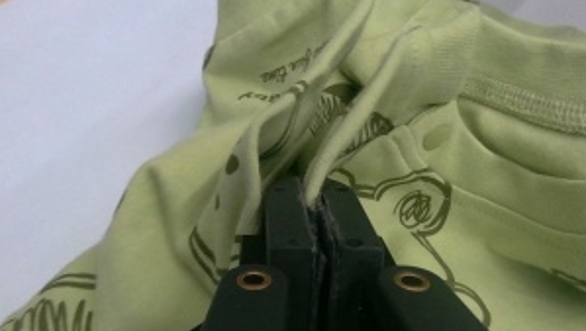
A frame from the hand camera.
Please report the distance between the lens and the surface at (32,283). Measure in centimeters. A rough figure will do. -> The surface at (32,283) sits about 16 cm away.
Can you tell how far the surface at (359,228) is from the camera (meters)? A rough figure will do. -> It's 0.09 m away.
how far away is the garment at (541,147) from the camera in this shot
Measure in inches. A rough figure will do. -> Its depth is about 4 in.
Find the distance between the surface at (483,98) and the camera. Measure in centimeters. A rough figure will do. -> Estimated at 13 cm.
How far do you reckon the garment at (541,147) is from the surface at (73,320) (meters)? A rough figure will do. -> Estimated: 0.13 m.
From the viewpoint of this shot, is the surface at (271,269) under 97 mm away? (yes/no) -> Yes.
